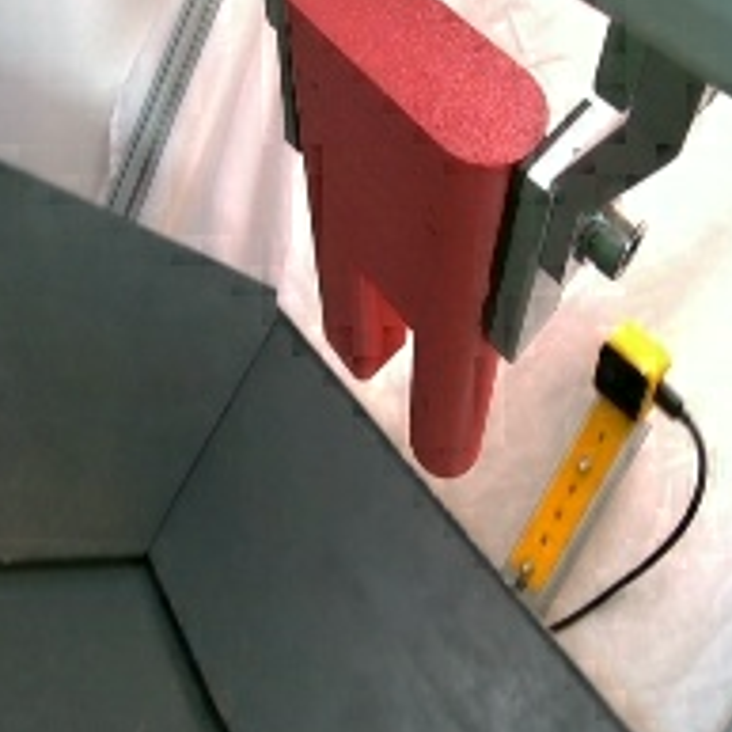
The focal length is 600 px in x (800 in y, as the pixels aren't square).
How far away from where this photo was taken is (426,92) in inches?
4.13

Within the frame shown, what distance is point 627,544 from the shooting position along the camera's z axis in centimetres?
49.7

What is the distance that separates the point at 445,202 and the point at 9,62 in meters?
0.972

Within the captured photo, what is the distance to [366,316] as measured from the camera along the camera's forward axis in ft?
0.558

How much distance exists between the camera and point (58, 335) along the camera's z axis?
433 mm

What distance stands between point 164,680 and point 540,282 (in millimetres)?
391

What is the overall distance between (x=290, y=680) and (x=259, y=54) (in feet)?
2.322

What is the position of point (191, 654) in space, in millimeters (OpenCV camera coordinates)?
(-126, 156, 435)

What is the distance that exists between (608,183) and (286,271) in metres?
0.687

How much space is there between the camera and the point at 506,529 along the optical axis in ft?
1.794

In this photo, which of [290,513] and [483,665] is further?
[290,513]

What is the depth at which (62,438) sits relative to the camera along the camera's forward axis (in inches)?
16.91

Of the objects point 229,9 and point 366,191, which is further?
point 229,9

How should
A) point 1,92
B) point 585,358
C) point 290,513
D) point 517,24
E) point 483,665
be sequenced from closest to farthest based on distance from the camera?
point 483,665 → point 290,513 → point 585,358 → point 517,24 → point 1,92

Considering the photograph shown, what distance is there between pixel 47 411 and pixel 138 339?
0.283ft

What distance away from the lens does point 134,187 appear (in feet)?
3.105

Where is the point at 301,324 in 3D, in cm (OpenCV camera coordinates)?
(-7.9, -3.9, 73.0)

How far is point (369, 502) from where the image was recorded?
1.619ft

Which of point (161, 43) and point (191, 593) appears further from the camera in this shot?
point (161, 43)

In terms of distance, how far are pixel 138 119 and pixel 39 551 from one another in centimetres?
68.6

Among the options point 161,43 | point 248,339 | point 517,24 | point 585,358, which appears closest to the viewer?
point 585,358

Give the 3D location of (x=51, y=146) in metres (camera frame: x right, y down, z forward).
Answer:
(-0.500, -0.262, 0.930)

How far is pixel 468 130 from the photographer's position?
0.330 feet
